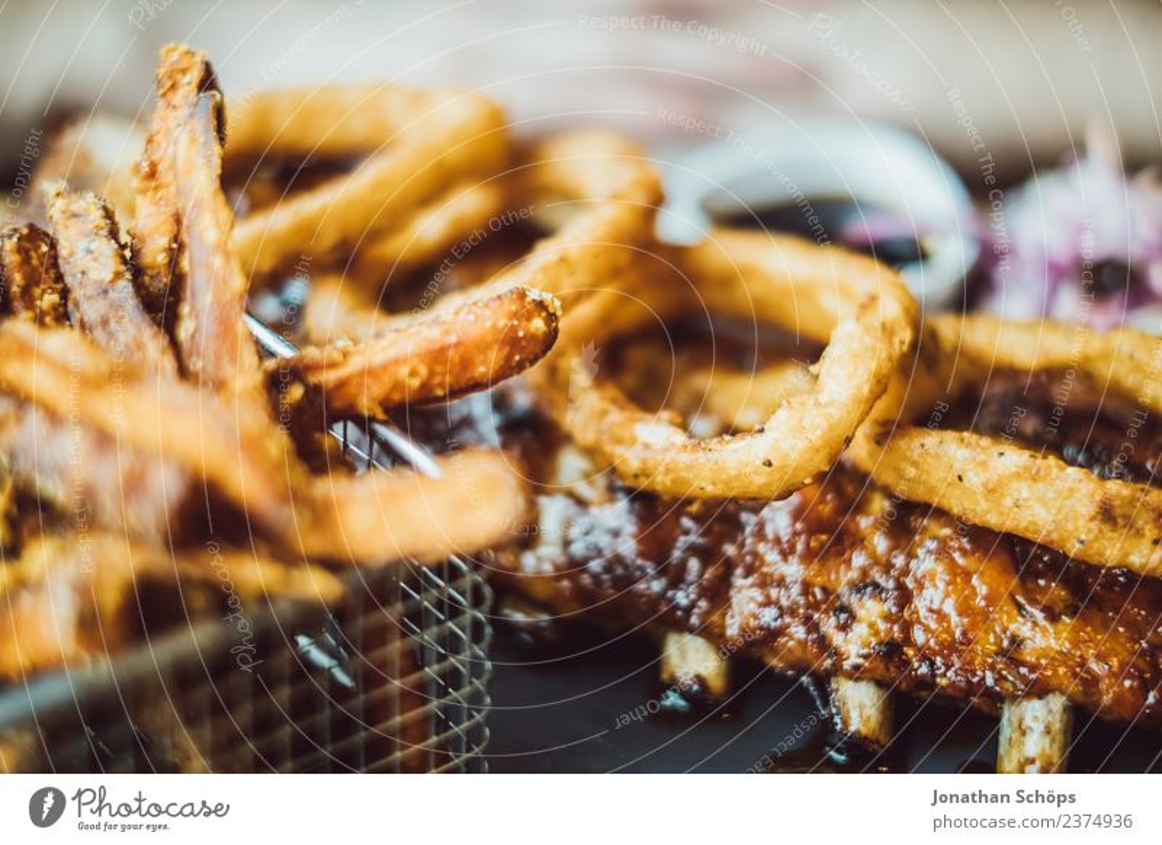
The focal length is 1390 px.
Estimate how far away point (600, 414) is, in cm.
30.8
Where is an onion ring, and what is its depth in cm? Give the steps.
Position in the image: (796, 424)
Opposite edges: (604, 459), (901, 282)
Apparent size = √((901 − 604)² + (459 − 282)²) = 346 px
Real size ≈ 7.6 cm
Depth = focal length × real size ÷ apparent size = 1390 × 7.6 ÷ 346 = 30.5 cm
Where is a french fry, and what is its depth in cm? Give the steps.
Position in the image: (429, 354)
Opposite edges: (272, 372), (557, 323)
Apparent size = √((557 − 272)² + (372 − 323)²) = 289 px
Real size ≈ 5.9 cm
Depth = focal length × real size ÷ apparent size = 1390 × 5.9 ÷ 289 = 28.4 cm
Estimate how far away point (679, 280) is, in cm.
32.7
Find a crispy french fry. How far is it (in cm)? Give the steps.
Position in the image: (160, 177)
Opposite edges: (151, 314), (180, 47)
Apparent size = √((180 − 151)² + (314 − 47)²) = 269 px
Real size ≈ 5.6 cm
Depth = focal length × real size ÷ apparent size = 1390 × 5.6 ÷ 269 = 28.9 cm
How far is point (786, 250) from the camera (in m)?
0.33
